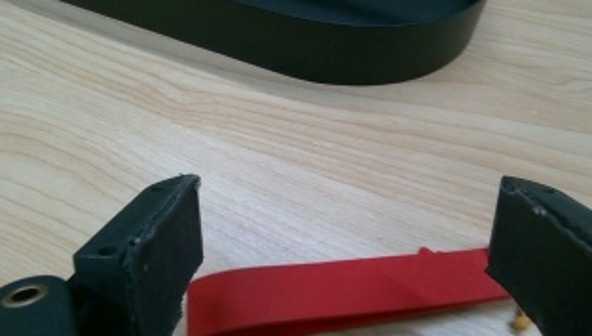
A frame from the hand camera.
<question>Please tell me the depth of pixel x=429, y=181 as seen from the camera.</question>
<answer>Approximately 15.4 cm.</answer>
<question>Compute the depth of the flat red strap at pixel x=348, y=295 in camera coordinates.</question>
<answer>11.0 cm.</answer>
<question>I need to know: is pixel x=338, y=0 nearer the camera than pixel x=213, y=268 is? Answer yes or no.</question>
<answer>no</answer>
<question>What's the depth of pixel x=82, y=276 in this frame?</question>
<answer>It's about 6.5 cm away.</answer>
